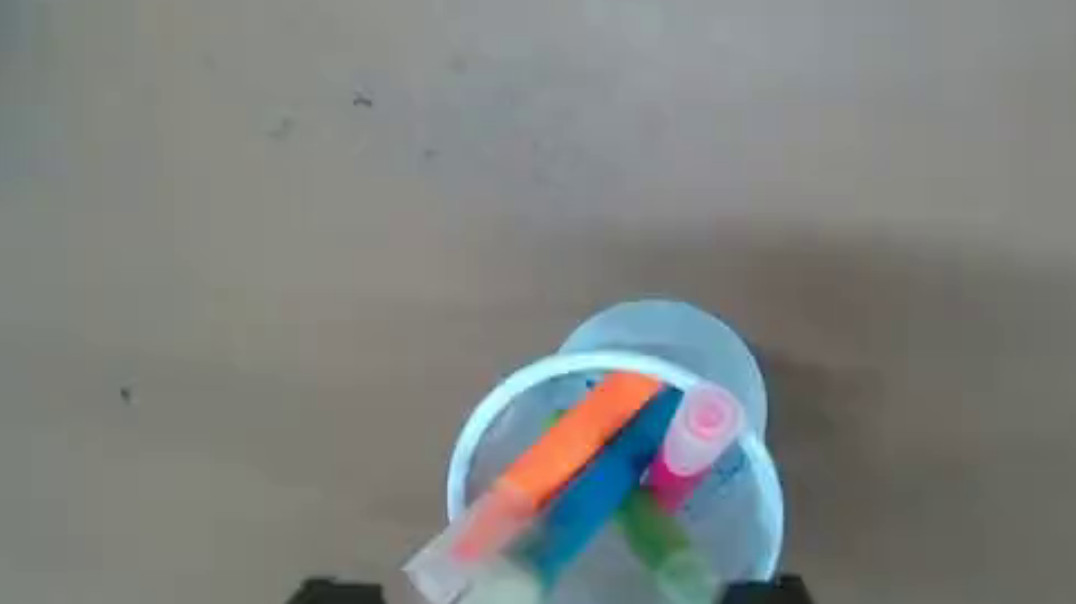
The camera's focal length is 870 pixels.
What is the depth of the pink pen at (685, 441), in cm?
23.3
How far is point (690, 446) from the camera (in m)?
0.22
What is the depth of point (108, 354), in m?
0.35
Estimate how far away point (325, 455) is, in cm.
34.6
